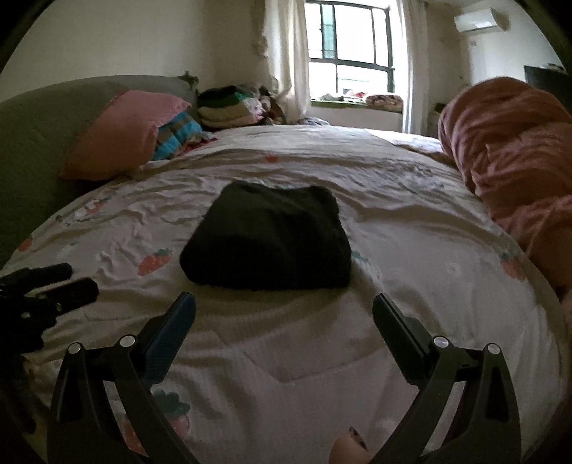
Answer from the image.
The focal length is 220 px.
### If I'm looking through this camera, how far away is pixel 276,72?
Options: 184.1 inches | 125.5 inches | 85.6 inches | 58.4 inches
85.6 inches

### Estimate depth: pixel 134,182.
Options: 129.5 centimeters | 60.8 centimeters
60.8 centimeters

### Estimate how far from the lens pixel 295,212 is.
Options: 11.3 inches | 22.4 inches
11.3 inches

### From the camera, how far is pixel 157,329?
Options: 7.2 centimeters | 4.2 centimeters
7.2 centimeters

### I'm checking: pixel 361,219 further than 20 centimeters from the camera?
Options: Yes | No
Yes

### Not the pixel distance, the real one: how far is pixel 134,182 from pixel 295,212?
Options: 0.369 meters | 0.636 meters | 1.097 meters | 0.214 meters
0.636 meters

